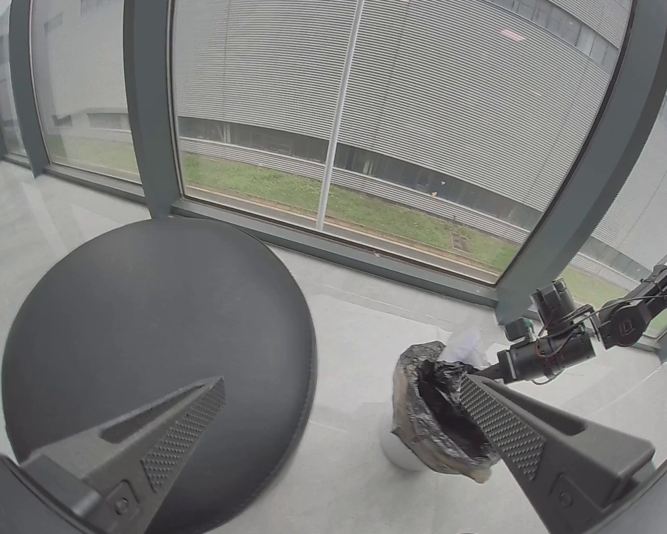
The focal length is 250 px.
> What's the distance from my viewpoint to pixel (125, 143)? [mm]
~814 millimetres
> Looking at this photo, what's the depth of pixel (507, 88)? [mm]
~463 millimetres
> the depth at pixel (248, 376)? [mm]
~160 millimetres
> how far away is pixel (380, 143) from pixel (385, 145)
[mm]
~16 millimetres
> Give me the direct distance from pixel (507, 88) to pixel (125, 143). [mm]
~1400 millimetres
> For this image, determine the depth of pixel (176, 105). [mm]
~653 millimetres
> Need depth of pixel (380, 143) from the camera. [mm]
~651 millimetres
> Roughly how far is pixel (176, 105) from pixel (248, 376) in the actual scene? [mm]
~913 millimetres
